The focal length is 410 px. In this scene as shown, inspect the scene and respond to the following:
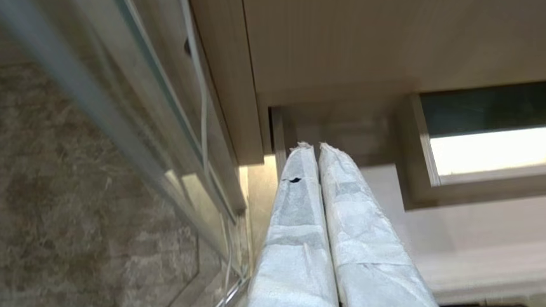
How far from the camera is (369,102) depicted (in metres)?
0.76

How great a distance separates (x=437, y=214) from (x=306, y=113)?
31.4cm

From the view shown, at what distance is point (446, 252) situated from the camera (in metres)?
0.74

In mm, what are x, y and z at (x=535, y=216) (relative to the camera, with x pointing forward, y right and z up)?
(770, 503, -121)

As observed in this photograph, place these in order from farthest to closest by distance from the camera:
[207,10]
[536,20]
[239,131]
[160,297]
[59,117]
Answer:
[59,117] > [160,297] > [239,131] > [536,20] > [207,10]

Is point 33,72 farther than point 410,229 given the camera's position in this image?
Yes

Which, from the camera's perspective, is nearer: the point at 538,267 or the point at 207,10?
the point at 207,10

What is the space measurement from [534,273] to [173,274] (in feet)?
2.37

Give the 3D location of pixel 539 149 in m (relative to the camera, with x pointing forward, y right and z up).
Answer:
(0.830, 0.543, 0.009)

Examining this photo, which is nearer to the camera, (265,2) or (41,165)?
(265,2)

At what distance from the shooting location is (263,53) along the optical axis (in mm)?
533

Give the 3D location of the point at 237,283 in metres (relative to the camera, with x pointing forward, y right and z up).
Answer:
(0.879, -0.084, -0.288)

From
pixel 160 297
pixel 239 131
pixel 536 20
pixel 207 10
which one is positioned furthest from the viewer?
pixel 160 297

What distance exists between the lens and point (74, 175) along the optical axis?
3.150 ft

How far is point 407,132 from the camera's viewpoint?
30.04 inches

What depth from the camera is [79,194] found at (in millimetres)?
942

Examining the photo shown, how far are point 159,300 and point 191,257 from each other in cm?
11.3

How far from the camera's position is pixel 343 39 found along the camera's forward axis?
52.6 cm

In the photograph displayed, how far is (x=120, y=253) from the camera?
0.89m

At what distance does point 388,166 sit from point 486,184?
177mm

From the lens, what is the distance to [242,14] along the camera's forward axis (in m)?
0.46

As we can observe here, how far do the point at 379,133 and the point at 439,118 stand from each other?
14.3 cm

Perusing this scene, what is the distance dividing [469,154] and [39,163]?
0.97 meters
